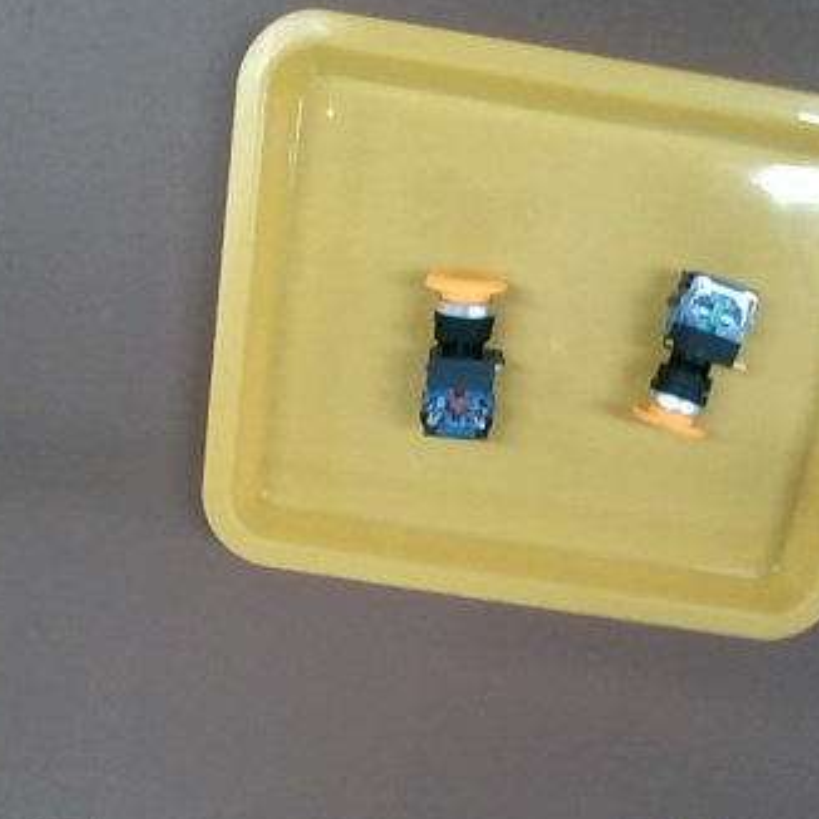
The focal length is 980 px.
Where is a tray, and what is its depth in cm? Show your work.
Pixel: (305, 553)
Edges: (521, 603), (609, 57)
Apparent size = √((609 - 521)² + (603 - 57)²) = 553 px
True size ≈ 26.6 cm
Distance = focal length × true size / apparent size = 980 × 26.6 / 553 = 47.1 cm
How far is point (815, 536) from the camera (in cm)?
50.7
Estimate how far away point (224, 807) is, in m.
0.578
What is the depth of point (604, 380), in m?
0.501
